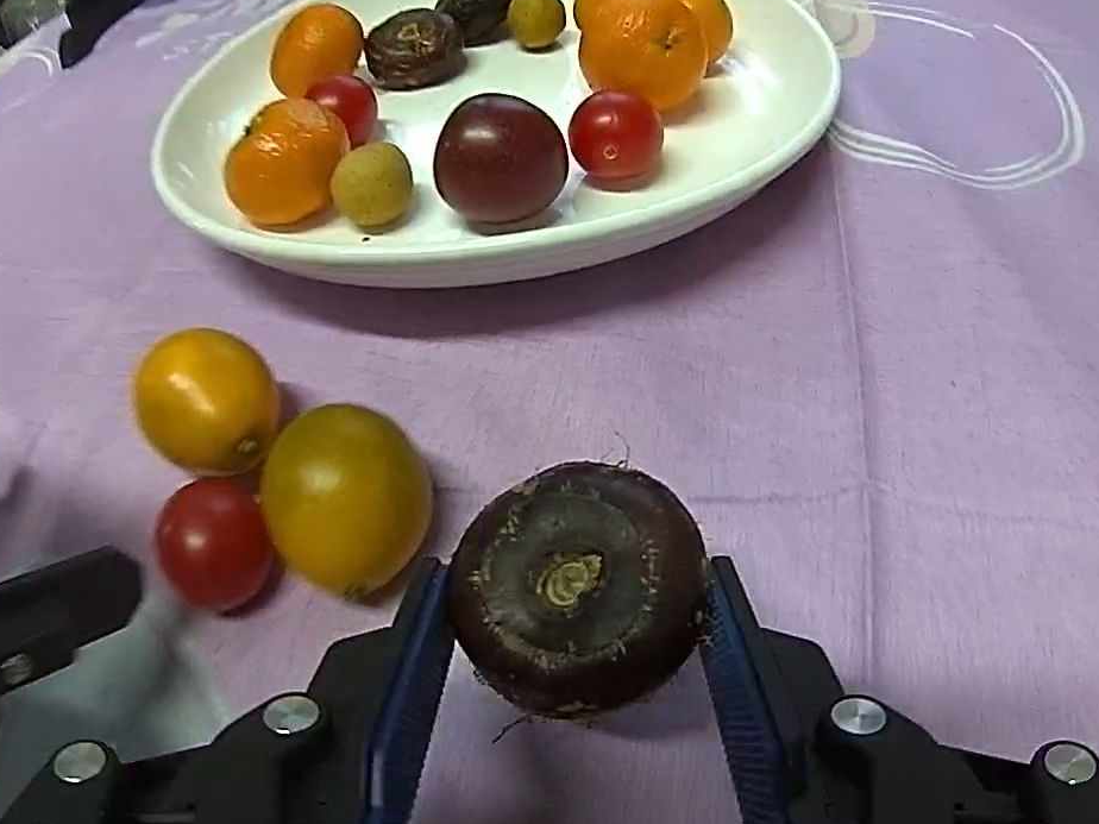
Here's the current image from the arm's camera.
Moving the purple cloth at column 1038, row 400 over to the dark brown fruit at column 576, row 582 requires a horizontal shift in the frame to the left.
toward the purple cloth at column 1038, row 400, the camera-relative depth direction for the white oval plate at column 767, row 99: closer
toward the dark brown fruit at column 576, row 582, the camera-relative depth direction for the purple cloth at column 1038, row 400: closer
